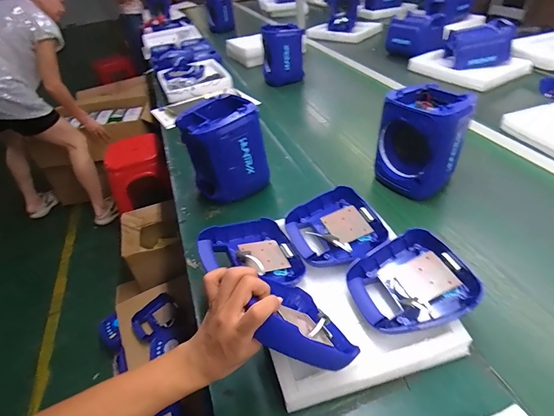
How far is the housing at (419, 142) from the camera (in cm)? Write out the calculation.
Edge pixels: (435, 84), (406, 197)
Actual span: about 27.6 cm
Span in the image = sqrt((435 - 406)^2 + (197 - 84)^2) = 117 px
Focal length: about 330 px
Depth = focal length * actual span / span in the image = 330 * 27.6 / 117 = 77.8 cm
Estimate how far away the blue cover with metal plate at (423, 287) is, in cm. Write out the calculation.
Edge pixels: (363, 316), (459, 258)
Actual span: about 18.8 cm
Span in the image = sqrt((459 - 363)^2 + (316 - 258)^2) = 112 px
Depth = focal length * actual span / span in the image = 330 * 18.8 / 112 = 55.4 cm
